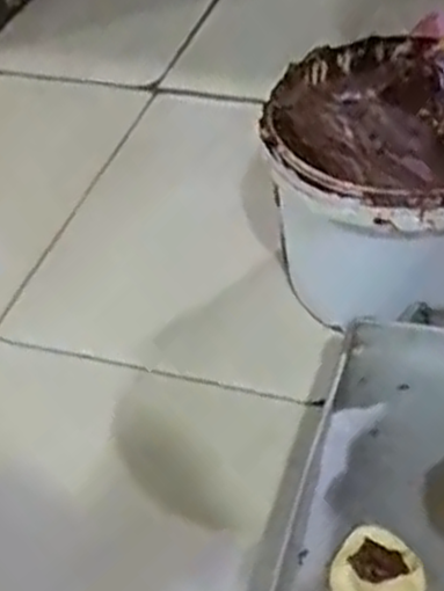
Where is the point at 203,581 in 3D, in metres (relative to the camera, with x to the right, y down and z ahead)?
(-0.013, 0.198, 0.607)

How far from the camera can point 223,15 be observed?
1.155 m

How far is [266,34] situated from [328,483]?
2.323 feet

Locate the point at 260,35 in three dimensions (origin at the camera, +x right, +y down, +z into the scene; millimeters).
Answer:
(48, -320, 1132)

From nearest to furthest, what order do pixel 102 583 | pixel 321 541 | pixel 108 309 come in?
pixel 321 541
pixel 102 583
pixel 108 309

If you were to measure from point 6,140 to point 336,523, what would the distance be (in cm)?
72.0

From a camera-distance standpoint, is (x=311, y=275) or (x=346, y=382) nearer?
(x=346, y=382)

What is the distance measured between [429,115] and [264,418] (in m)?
0.291

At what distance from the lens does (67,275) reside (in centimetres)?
86.8

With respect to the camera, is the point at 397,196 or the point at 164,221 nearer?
the point at 397,196

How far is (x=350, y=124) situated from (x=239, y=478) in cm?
29.5

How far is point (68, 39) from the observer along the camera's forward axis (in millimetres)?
1226

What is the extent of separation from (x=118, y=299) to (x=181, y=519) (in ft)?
0.898

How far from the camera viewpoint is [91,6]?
125.6 cm

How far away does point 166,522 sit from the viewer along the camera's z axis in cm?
62.8

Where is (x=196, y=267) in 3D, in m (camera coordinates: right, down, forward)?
(-0.024, -0.026, 0.849)

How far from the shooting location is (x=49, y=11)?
48.73 inches

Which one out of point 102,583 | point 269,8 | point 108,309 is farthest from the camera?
point 269,8

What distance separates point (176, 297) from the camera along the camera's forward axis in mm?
842

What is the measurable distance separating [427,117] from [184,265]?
0.855 ft

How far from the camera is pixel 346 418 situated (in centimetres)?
61.6

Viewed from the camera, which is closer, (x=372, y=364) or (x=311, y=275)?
(x=372, y=364)

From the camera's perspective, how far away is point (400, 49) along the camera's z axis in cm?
77.6
